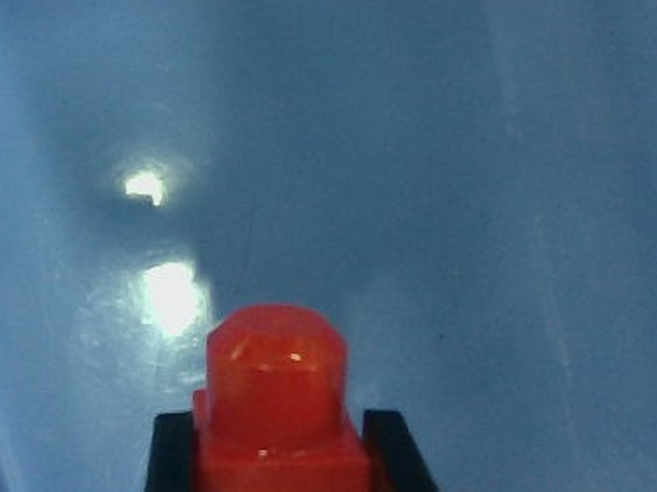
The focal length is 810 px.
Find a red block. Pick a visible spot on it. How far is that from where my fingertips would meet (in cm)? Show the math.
Where the fingertips would meet: at (277, 460), depth ≈ 16.0 cm
Red block: at (275, 449), depth ≈ 14.4 cm
Forward = object depth - fingertip depth = 14.4 - 16.0 = -1.6 cm
Right of the fingertips ≈ -0.2 cm
Down from the fingertips ≈ -0.8 cm
Distance = √(forward² + right² + down²) = √((-1.6)² + (-0.2)² + (-0.8)²) = 1.8 cm
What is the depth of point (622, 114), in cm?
22.1
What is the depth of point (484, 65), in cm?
21.9
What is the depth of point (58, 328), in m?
0.227
